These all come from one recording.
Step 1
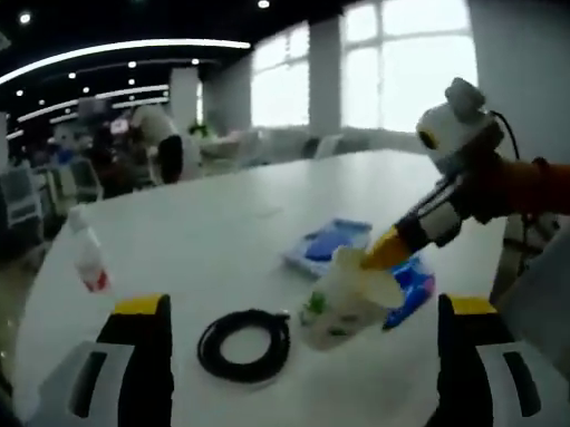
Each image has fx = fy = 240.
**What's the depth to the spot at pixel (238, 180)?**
1.06 m.

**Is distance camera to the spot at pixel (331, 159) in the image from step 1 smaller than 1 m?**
No.

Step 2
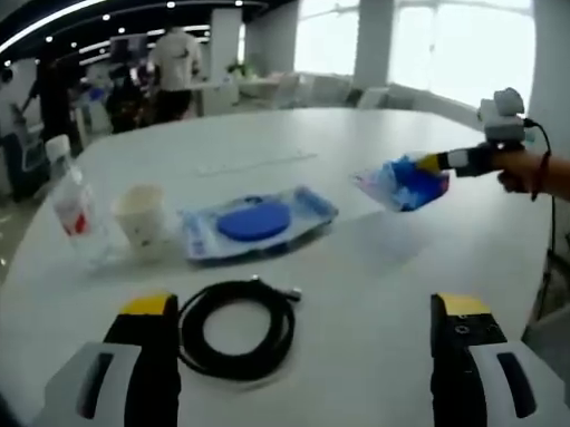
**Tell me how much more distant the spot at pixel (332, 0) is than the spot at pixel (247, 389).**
2.48 m.

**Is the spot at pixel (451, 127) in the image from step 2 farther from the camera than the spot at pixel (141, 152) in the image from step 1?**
No.

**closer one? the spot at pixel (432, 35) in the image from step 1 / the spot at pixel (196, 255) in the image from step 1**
The spot at pixel (196, 255) in the image from step 1.

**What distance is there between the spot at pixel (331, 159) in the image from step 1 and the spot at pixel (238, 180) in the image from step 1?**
0.70 m.

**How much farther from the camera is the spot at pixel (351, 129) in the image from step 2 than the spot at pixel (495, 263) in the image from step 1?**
0.49 m.

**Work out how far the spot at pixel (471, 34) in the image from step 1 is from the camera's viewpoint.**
1.22 m.

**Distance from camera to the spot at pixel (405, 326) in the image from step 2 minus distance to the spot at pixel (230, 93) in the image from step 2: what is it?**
-2.59 m.

